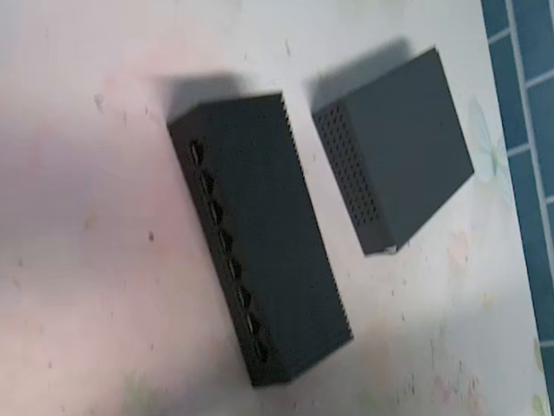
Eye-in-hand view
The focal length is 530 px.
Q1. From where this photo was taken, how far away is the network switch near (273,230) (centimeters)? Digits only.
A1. 29.5

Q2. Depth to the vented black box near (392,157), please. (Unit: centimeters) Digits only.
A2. 40.8

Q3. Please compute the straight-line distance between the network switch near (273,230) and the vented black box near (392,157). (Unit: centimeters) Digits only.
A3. 14.5

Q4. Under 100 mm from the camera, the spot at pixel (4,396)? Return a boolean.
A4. False

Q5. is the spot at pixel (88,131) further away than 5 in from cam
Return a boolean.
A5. True

